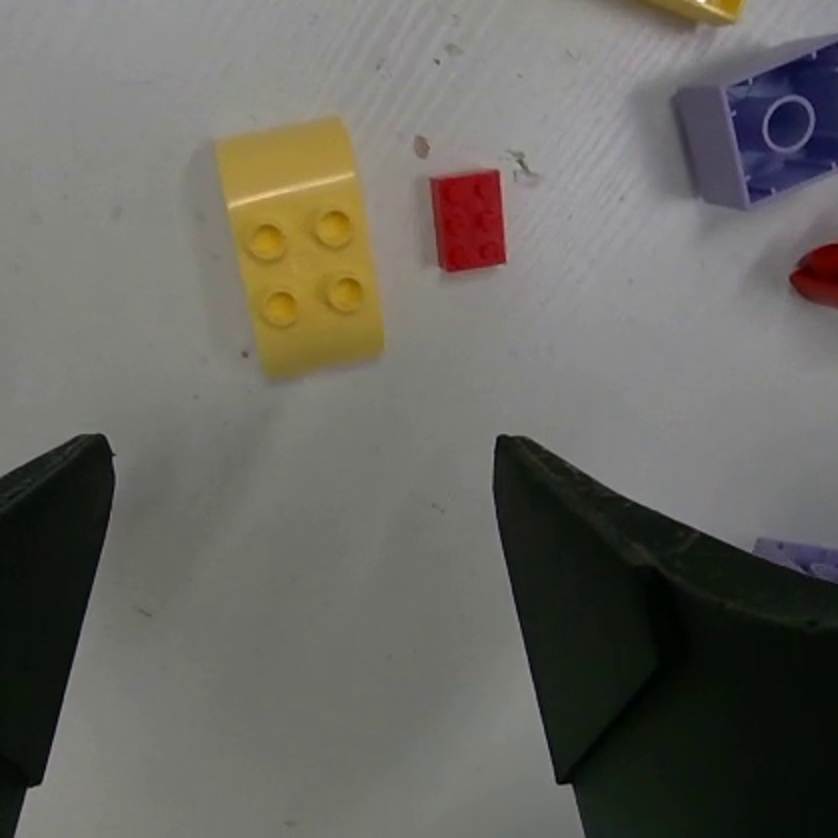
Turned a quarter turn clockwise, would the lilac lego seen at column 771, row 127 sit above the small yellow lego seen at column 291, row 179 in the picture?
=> no
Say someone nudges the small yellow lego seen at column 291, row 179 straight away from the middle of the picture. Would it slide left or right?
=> left
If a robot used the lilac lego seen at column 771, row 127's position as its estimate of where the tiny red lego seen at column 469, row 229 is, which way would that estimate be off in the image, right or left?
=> right
